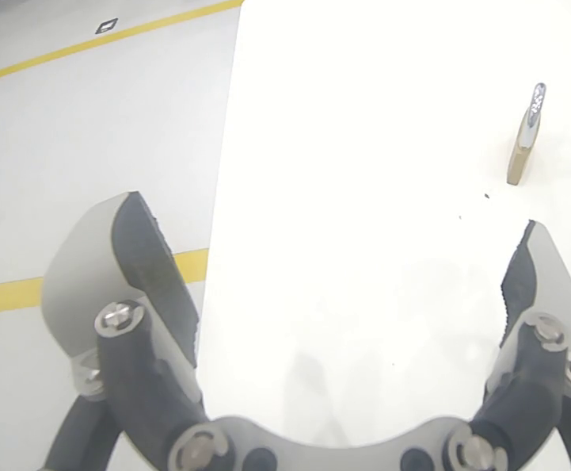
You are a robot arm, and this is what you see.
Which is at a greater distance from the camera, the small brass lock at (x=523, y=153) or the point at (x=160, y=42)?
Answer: The point at (x=160, y=42).
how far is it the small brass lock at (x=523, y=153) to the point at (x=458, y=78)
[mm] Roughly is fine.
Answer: 125 mm.
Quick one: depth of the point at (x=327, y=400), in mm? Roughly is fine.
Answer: 230 mm.
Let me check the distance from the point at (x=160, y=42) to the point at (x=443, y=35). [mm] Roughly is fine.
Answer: 2062 mm.
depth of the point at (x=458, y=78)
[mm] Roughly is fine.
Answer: 307 mm.
